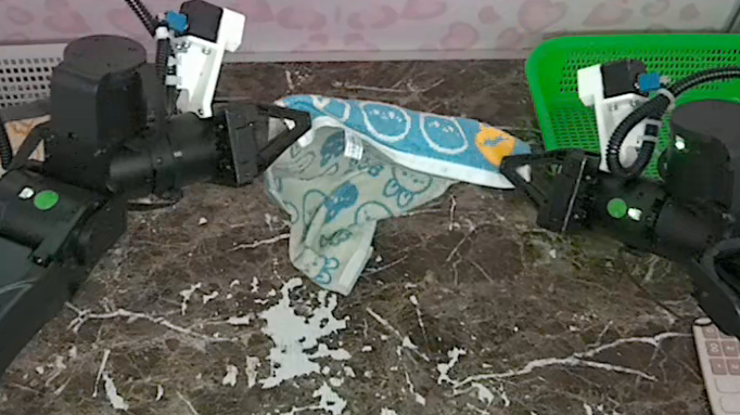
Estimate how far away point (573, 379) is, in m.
0.910
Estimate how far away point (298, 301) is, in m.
0.971
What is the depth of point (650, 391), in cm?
90.0
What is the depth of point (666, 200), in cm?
60.7
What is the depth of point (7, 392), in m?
0.906
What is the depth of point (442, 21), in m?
1.227
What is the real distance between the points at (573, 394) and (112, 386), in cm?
51.3
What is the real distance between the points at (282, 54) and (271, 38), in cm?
3.1
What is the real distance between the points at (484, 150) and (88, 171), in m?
0.368
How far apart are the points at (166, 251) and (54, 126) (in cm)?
49.5
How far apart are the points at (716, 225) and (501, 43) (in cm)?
73.3
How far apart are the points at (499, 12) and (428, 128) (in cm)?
54.2
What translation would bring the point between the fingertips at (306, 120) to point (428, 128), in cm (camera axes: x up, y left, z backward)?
-0.7, -10.9, -2.5
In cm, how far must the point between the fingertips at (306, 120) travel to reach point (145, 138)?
15.5
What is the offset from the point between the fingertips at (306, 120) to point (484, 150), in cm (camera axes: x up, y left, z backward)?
-2.7, -16.5, -4.6
